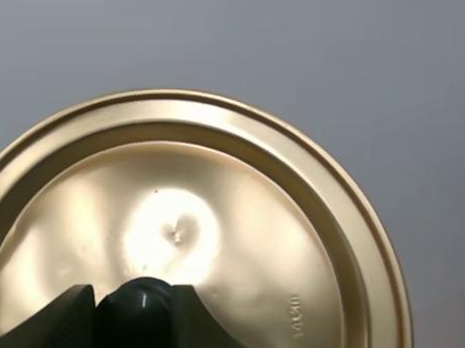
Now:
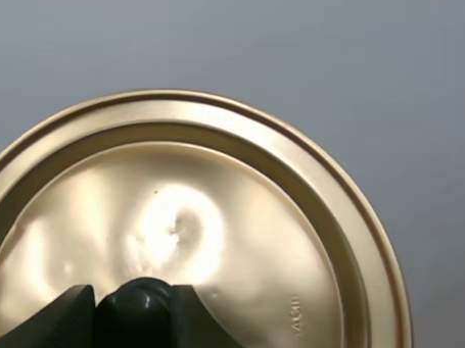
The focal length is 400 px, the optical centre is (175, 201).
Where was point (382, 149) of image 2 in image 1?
[436, 90]
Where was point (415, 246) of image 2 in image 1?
out of view
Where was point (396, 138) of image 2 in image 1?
[454, 74]
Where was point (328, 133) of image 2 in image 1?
[367, 74]
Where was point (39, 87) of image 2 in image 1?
[3, 46]
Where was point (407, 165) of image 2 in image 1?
out of view
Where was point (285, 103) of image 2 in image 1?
[312, 40]
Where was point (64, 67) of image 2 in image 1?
[30, 17]
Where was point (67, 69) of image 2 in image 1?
[35, 20]
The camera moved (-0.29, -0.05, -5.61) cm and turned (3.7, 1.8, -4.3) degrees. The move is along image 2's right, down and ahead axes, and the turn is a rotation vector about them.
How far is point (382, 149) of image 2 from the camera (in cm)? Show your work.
Same point in image 1: (436, 90)
Lens distortion: small
Without the rotation = (436, 90) rotated by (-3.7, -1.8, 4.3) degrees = (421, 138)
Shift in x = 421 - 382 = 39 px
Pixels from centre = 421 - 175 = 246 px
Depth = (focal length * move right - pixels from centre * move ahead) / shift = (400 * (-0.29) - 246 * (-5.61)) / 39 = (-116 - (-1380.06)) / 39 = 1264.06 / 39 = 32.4 cm
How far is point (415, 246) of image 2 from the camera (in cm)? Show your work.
Same point in image 1: out of view, so can't triangulate
Estimated depth: about 36.7 cm
